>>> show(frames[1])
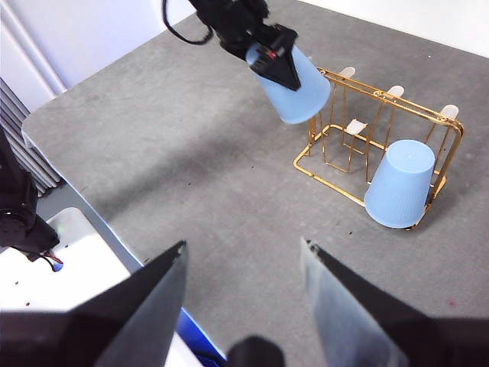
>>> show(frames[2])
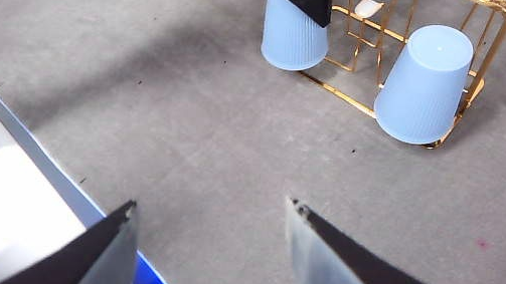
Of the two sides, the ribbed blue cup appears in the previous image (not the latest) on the right.
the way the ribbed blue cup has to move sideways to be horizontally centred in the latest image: left.
